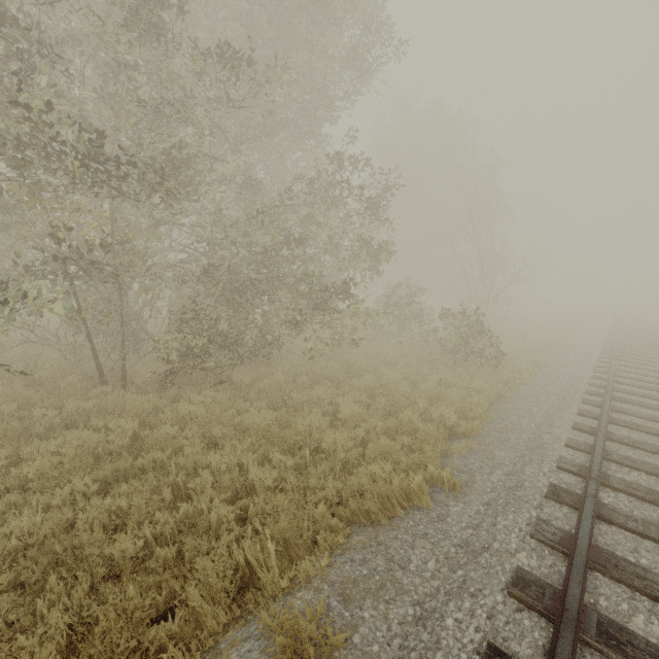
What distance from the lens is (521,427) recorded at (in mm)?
7152

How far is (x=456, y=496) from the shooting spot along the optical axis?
482cm

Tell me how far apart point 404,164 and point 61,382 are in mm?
24141

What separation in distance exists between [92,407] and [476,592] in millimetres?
7622

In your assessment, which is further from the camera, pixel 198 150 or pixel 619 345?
pixel 619 345

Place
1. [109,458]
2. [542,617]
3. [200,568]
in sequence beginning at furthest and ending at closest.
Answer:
1. [109,458]
2. [200,568]
3. [542,617]

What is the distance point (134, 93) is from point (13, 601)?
365 inches

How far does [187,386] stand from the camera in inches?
360

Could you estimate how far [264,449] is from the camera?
6.09 m

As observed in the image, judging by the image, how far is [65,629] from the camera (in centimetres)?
320

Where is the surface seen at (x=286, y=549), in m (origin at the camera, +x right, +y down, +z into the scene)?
(-0.54, 2.78, 4.16)

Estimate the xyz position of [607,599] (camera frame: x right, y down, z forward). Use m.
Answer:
(2.73, 2.66, 3.24)

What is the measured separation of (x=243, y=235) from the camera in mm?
9094

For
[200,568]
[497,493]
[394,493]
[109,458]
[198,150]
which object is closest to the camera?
[200,568]

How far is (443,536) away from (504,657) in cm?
144

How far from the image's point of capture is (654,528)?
414 centimetres

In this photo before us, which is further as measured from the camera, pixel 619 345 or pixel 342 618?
pixel 619 345

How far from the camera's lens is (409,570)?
11.8 ft

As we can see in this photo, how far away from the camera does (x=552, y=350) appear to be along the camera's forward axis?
52.8ft

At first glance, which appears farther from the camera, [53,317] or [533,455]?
[53,317]

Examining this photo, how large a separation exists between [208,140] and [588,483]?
9.20 m

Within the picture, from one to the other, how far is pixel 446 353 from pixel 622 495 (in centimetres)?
914
